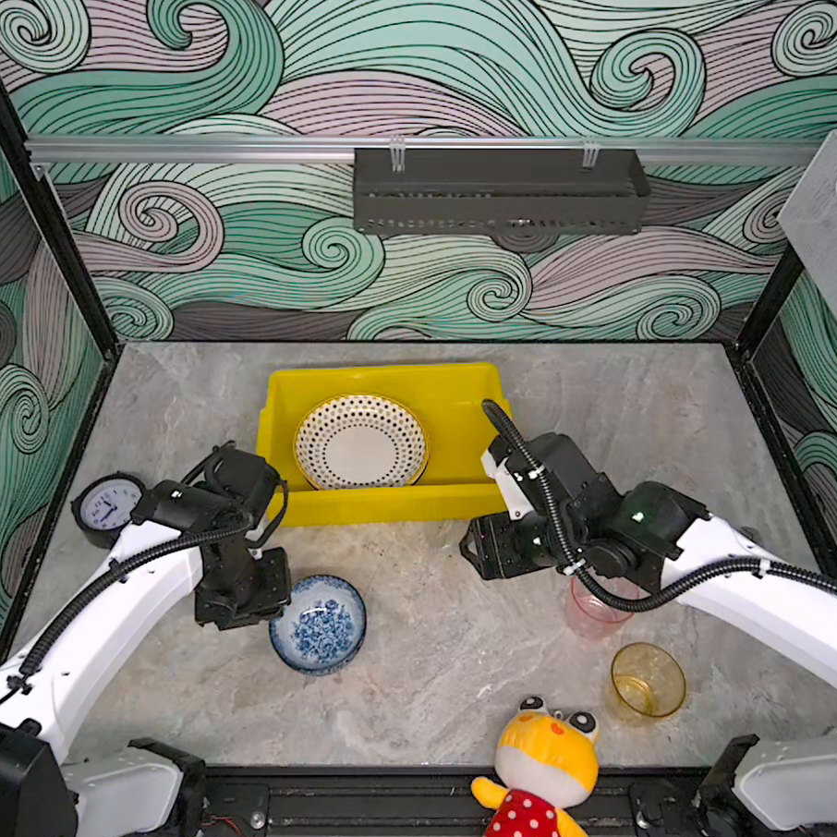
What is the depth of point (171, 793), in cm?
63.5
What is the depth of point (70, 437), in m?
1.147
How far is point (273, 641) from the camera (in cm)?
80.2
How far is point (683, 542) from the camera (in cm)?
52.4
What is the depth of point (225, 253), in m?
1.127
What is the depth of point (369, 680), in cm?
85.3
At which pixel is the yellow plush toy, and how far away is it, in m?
(547, 759), 0.722 m
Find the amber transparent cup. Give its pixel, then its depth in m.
(647, 684), 0.838 m
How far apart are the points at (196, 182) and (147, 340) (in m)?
0.364
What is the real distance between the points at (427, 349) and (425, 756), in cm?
67.0
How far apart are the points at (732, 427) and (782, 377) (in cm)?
15.5
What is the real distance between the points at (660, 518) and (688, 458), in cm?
59.1
